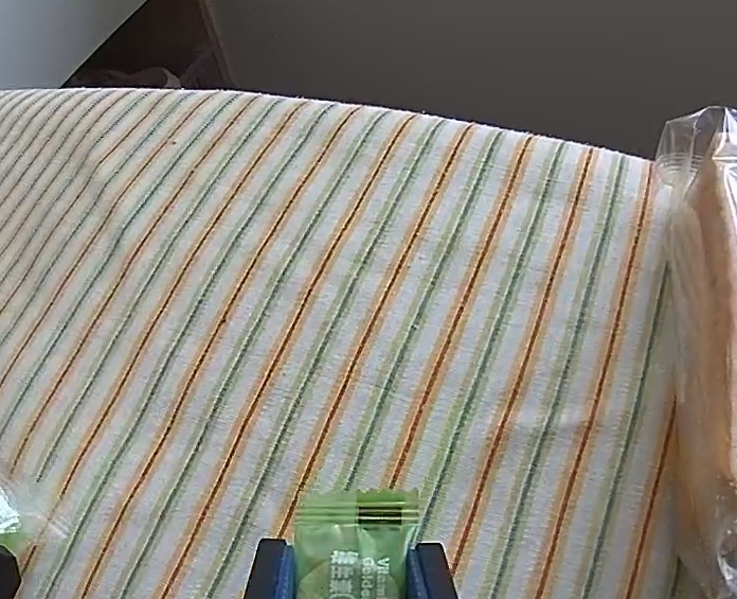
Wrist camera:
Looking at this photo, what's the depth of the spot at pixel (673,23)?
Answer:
The distance from the camera to the spot at pixel (673,23) is 515 mm.
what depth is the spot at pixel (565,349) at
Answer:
In this image, the depth of the spot at pixel (565,349) is roughly 149 mm.
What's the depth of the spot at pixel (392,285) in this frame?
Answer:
Relative to the camera, the spot at pixel (392,285) sits at a depth of 165 mm.
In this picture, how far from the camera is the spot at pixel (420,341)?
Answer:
The spot at pixel (420,341) appears at a camera distance of 155 mm.
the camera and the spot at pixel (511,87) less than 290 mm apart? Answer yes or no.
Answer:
No
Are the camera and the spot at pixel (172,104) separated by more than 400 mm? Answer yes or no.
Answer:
No
